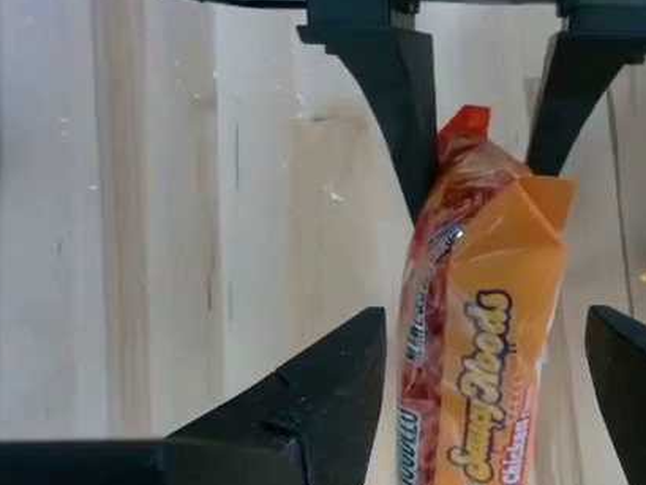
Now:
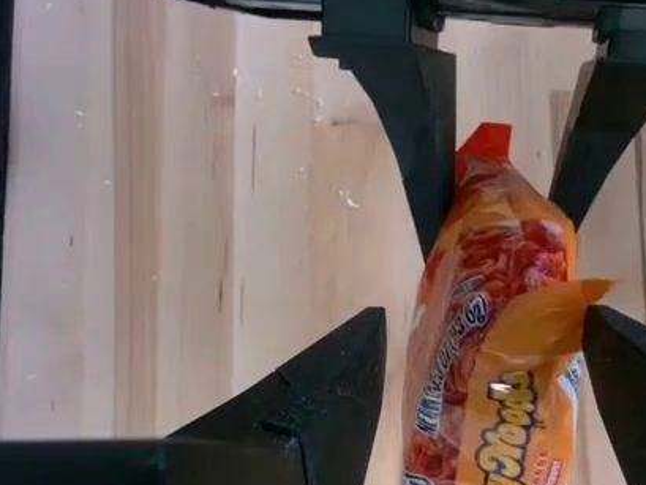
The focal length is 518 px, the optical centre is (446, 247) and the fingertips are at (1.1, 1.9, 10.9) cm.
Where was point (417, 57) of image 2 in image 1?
[397, 40]
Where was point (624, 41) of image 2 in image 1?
[584, 15]
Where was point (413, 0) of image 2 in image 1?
out of view
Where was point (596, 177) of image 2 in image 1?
[566, 139]
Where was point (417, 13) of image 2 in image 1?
out of view
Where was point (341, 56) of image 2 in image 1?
[327, 41]
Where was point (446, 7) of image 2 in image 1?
out of view
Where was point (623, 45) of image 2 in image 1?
[583, 18]
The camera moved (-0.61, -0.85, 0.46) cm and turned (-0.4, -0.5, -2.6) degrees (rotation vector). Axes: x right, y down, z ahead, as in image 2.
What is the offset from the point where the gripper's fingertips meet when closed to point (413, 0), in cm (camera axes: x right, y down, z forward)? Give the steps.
Match in image 1: out of view, so can't triangulate
Depth ≈ 12.6 cm
Right of the camera = (x - centre x) * depth / focal length = (413 - 446) * 12.6 / 518 = -0.8 cm
Down from the camera = (y - centre y) * depth / focal length = (0 - 247) * 12.6 / 518 = -6.0 cm
From the fingertips = (right, down, depth) - fingertips = (-0.8, -6.0, 12.6) - (1.1, 1.9, 10.9) = (-1.9, -7.9, 1.7) cm
Between the fingers? no
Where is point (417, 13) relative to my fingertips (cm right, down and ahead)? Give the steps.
Match in image 1: out of view, so can't triangulate
Depth ≈ 13.2 cm
Right of the camera = (x - centre x) * depth / focal length = (417 - 446) * 13.2 / 518 = -0.7 cm
Down from the camera = (y - centre y) * depth / focal length = (13 - 247) * 13.2 / 518 = -6.0 cm
From the fingertips = (right, down, depth) - fingertips = (-0.7, -6.0, 13.2) - (1.1, 1.9, 10.9) = (-1.8, -7.9, 2.3) cm
Between the fingers? no
